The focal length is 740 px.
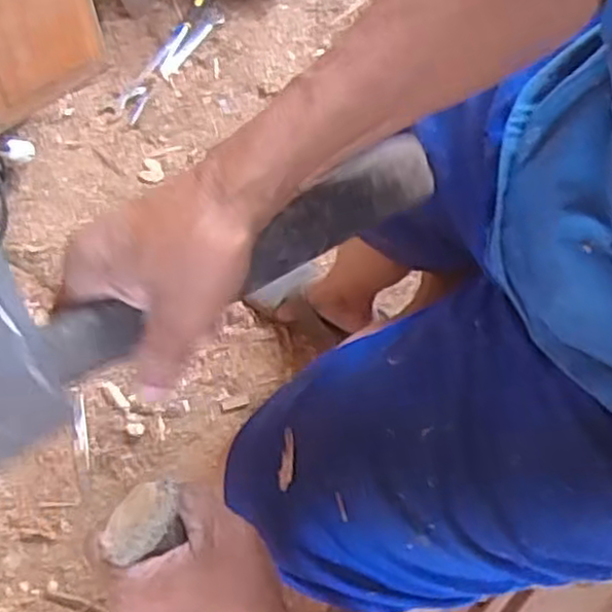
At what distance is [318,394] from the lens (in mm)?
520

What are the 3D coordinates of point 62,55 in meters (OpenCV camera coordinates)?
(-0.434, -0.447, 1.267)

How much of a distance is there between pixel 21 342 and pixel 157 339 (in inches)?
2.57

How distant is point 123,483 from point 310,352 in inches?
14.40

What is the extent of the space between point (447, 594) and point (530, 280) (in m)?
0.214

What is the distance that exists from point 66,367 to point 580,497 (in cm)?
30.1

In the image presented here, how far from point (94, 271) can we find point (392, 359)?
233 mm

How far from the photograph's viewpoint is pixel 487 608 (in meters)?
0.531

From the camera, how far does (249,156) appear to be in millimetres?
353

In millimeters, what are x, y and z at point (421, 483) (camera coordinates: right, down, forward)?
(69, 106, 470)

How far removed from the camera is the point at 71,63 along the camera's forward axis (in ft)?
4.219

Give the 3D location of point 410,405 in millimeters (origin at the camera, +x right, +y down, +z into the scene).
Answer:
(66, 62, 487)

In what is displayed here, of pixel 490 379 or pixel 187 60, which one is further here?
pixel 187 60

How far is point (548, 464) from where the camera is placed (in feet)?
1.495

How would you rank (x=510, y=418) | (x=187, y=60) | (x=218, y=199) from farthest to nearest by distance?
(x=187, y=60) → (x=510, y=418) → (x=218, y=199)

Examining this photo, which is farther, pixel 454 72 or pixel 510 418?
pixel 510 418

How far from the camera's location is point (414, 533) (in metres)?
0.481

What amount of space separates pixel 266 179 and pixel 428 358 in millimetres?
202

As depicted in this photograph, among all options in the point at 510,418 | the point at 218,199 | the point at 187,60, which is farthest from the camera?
the point at 187,60

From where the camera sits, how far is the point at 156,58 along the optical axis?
1.350 metres

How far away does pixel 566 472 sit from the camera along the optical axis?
45.4cm

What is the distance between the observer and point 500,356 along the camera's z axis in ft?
1.560

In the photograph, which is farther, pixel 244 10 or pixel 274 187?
pixel 244 10
